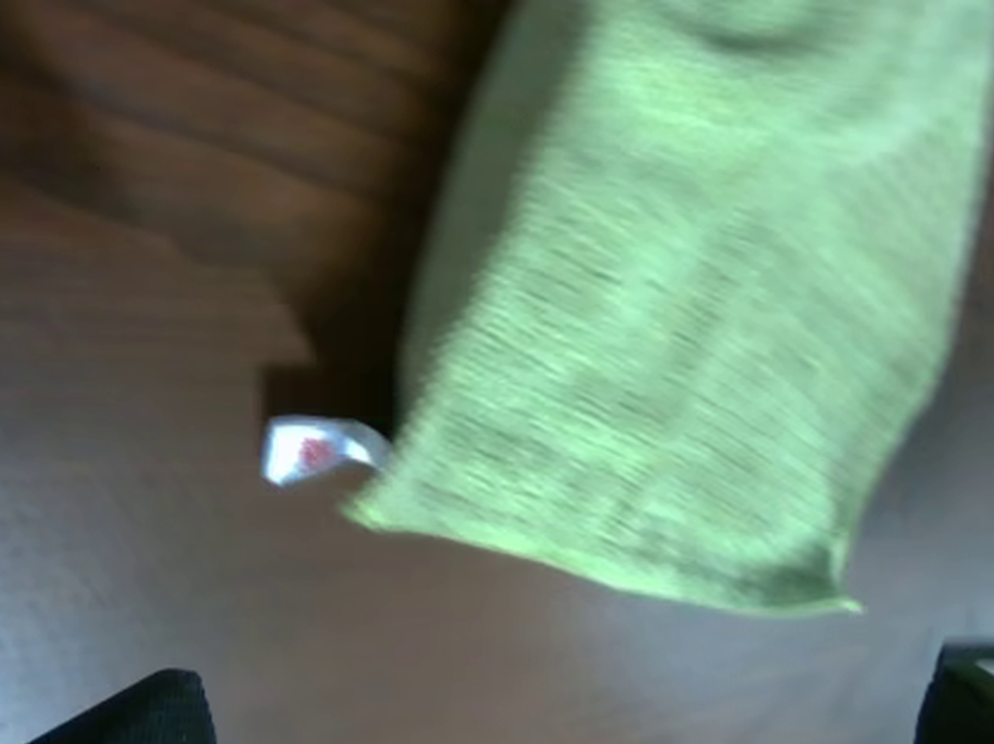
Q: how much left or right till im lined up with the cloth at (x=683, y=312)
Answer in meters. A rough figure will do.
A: right by 0.04 m
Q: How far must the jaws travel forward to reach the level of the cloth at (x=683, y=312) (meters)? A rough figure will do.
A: around 0.18 m
